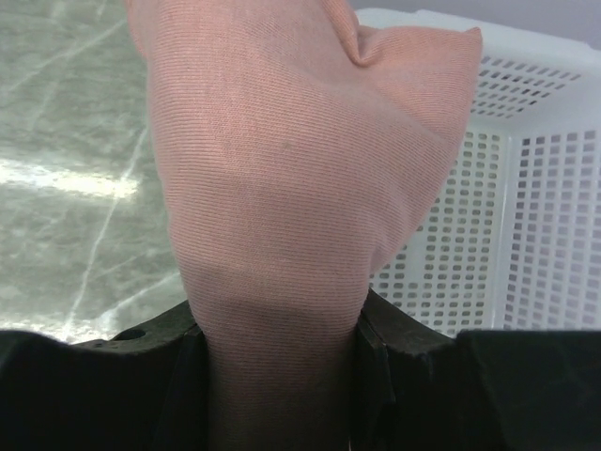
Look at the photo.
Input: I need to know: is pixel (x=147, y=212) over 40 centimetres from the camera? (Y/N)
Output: N
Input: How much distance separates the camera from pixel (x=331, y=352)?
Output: Pixel (x=331, y=352) sits about 9.3 centimetres away.
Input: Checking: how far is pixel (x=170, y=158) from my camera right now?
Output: 8.7 centimetres from the camera.
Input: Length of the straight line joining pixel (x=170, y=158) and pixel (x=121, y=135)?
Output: Just about 25.1 centimetres.
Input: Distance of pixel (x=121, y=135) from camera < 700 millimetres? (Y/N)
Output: Y
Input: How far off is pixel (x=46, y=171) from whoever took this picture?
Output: Its depth is about 29.0 centimetres.
